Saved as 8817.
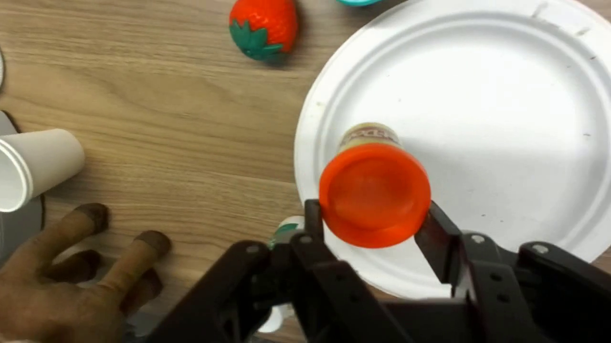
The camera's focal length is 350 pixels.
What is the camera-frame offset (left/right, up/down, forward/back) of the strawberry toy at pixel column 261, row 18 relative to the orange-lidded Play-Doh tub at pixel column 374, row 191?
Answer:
left: 2.2 inches, then up: 3.9 inches, then forward: 2.0 inches
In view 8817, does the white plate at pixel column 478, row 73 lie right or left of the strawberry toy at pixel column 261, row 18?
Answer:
right
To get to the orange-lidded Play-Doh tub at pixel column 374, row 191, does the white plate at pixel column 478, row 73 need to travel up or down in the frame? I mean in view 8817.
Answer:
down
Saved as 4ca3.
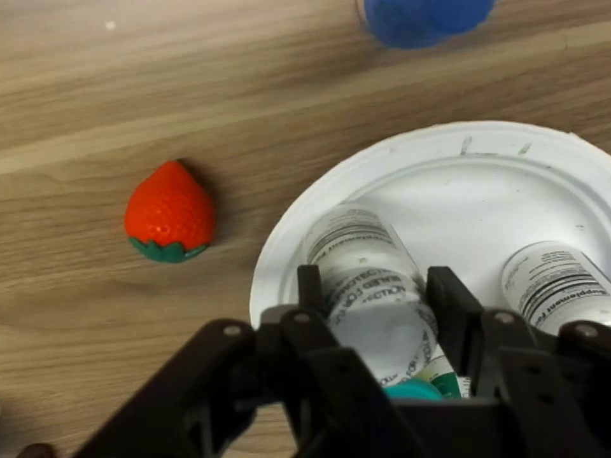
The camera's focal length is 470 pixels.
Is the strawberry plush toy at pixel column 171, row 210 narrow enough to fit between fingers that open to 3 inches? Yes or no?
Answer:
yes
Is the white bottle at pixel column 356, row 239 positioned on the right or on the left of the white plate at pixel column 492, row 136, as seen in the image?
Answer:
left
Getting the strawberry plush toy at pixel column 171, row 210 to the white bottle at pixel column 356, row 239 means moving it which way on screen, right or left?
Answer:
right
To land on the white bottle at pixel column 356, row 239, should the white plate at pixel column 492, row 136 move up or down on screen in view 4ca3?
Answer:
down
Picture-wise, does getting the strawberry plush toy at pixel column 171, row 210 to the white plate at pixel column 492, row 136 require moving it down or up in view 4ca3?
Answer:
up
